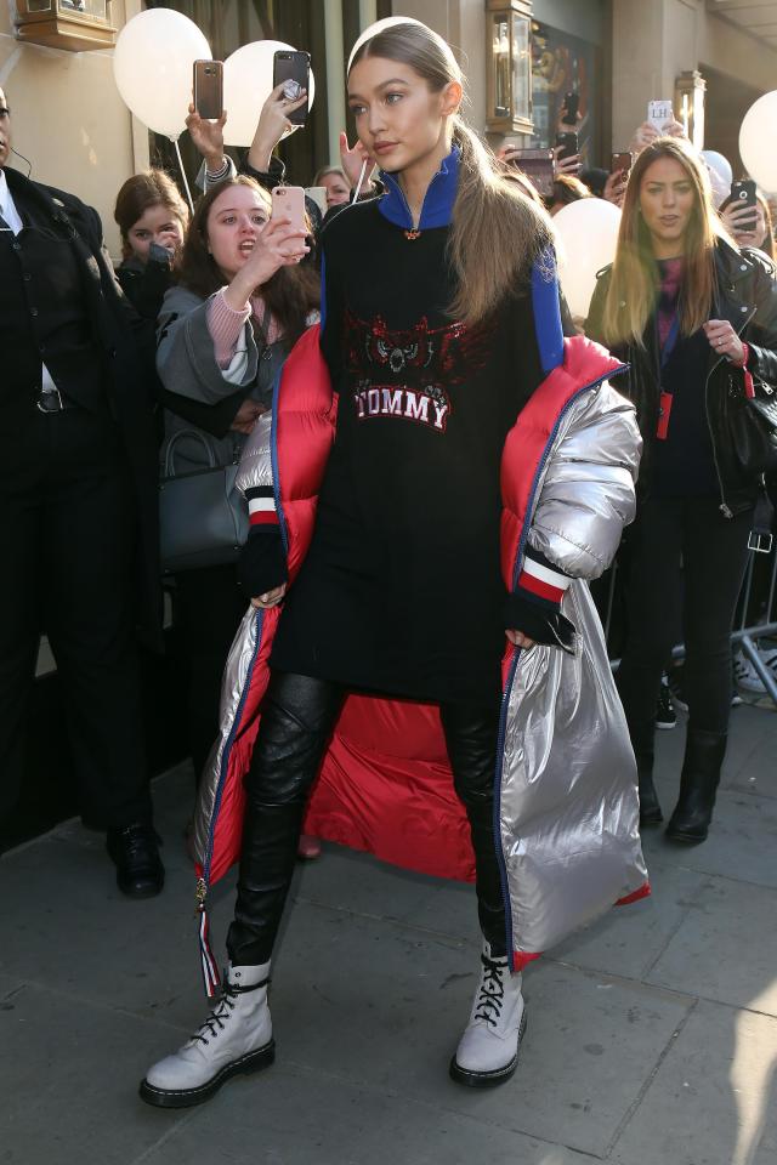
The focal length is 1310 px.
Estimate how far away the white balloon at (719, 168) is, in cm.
710.2
